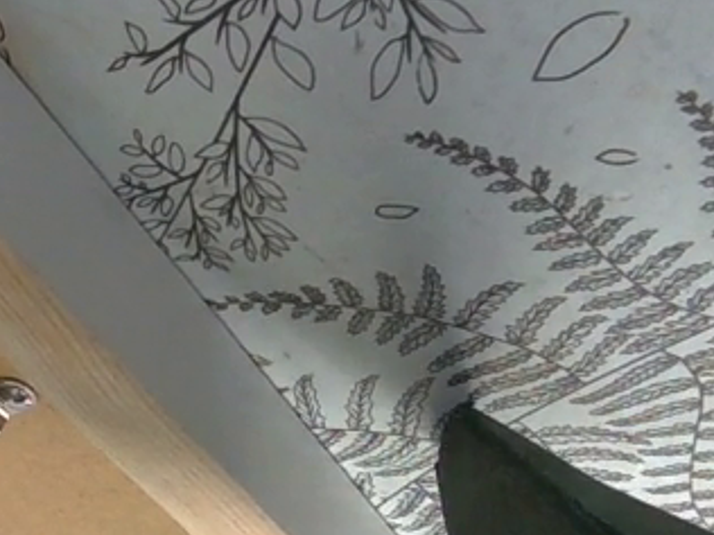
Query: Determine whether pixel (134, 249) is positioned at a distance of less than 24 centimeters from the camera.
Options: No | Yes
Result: Yes
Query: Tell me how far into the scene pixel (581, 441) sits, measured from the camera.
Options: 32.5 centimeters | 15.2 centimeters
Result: 15.2 centimeters
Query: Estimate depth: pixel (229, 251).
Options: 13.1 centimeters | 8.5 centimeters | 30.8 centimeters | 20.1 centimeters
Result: 13.1 centimeters
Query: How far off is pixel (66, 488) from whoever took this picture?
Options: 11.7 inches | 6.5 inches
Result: 6.5 inches
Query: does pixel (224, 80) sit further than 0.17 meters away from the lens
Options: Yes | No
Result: No
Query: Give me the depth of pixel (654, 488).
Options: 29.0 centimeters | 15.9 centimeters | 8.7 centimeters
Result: 15.9 centimeters
